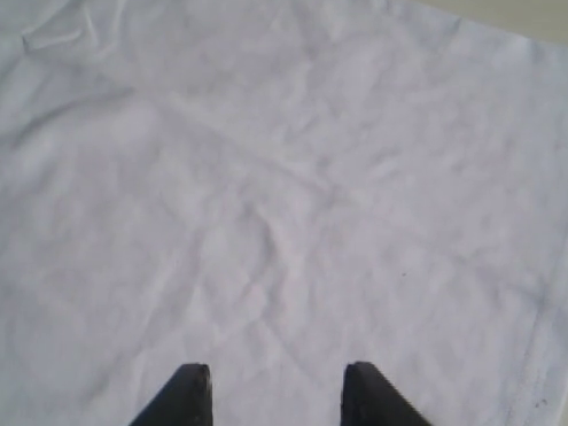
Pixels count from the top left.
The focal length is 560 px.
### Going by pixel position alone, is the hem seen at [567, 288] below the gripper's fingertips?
no

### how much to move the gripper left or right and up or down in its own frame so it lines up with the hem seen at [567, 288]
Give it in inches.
5.4 right, 1.5 down

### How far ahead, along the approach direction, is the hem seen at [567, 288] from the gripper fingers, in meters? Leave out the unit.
0.139

